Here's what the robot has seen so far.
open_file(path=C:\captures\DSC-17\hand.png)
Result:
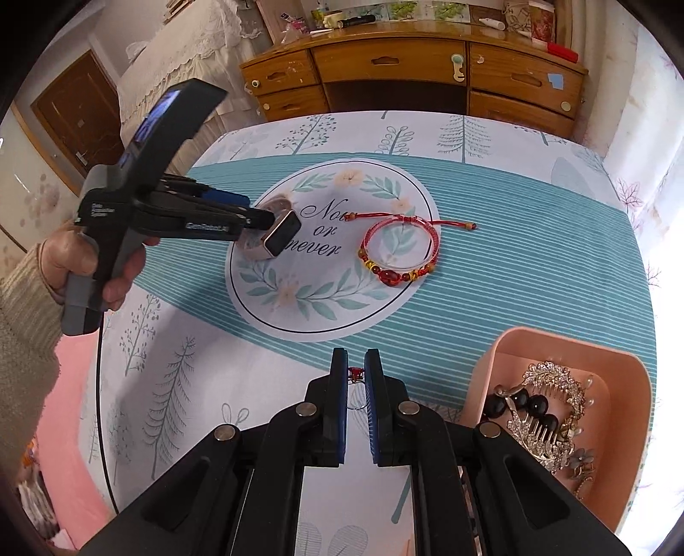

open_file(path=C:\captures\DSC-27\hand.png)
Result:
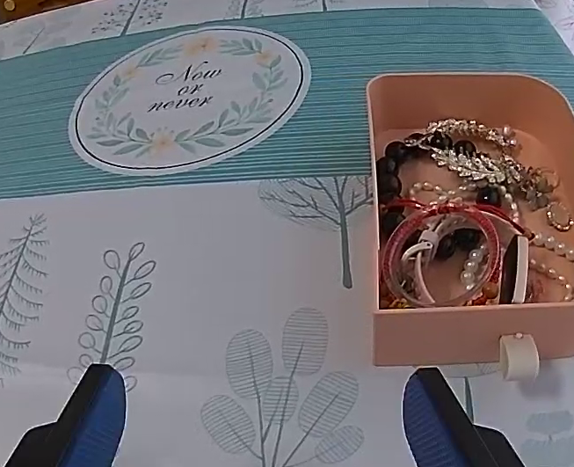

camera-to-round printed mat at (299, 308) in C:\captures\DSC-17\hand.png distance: 20 centimetres
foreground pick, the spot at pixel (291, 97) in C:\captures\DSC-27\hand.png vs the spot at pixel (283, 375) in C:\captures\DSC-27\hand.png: the spot at pixel (283, 375) in C:\captures\DSC-27\hand.png
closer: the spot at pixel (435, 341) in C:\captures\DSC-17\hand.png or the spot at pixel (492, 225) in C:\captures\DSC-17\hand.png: the spot at pixel (435, 341) in C:\captures\DSC-17\hand.png
